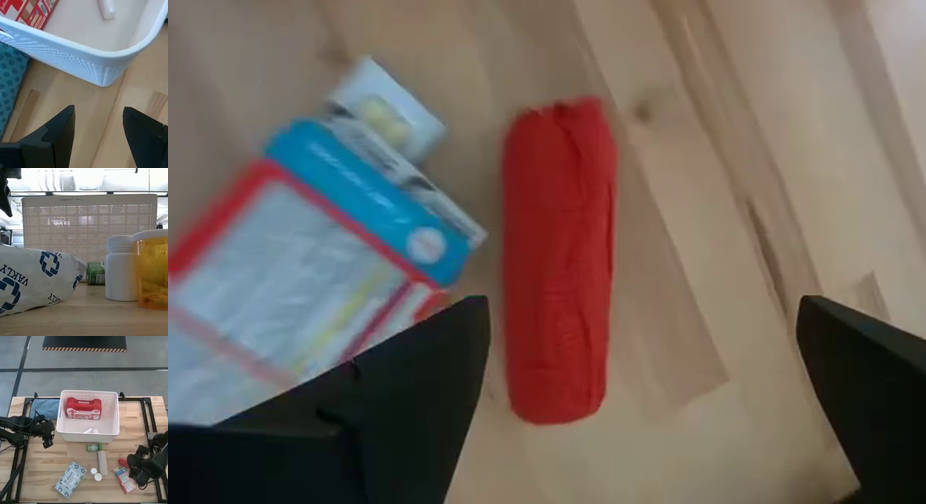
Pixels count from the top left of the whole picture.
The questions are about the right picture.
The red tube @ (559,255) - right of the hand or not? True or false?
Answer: false
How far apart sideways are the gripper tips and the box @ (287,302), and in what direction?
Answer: left by 11.3 cm
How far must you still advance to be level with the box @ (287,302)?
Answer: about 4.5 cm
